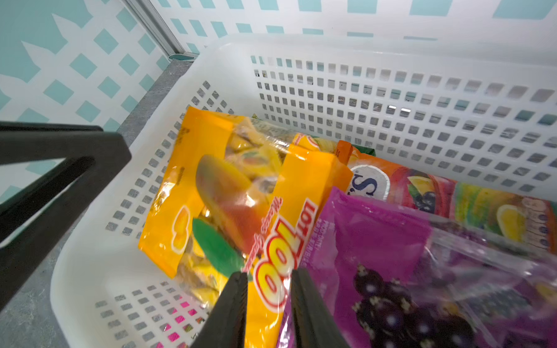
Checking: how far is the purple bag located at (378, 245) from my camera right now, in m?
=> 0.120 m
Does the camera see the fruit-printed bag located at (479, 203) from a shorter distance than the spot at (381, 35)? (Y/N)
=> Y
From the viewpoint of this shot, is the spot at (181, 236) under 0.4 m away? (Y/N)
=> Y
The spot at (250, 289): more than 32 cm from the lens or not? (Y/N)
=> N
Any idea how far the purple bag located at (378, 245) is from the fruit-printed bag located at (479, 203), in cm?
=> 11.5 cm
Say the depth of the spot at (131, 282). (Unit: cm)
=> 17.7 cm
